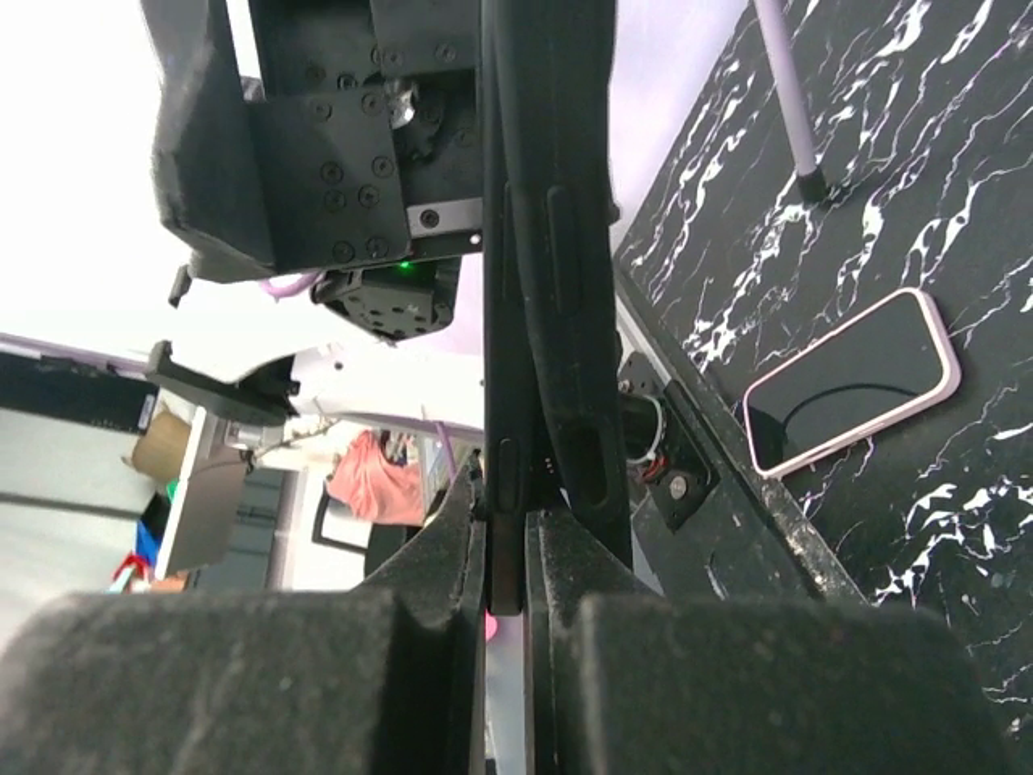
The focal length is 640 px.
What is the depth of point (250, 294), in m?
0.427
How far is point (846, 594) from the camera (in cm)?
38.5
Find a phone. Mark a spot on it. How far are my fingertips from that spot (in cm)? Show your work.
Where the fingertips would meet: pixel (511, 478), depth ≈ 14.9 cm
Phone: pixel (883, 367), depth ≈ 38.8 cm
Ahead = object depth − fingertip depth = 38.8 − 14.9 = 23.9 cm
Right of the fingertips ≈ 22.8 cm
Down from the fingertips ≈ -3.6 cm
Distance = √(ahead² + right² + down²) = √(23.9² + 22.8² + (-3.6)²) = 33.2 cm
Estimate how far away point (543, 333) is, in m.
0.096
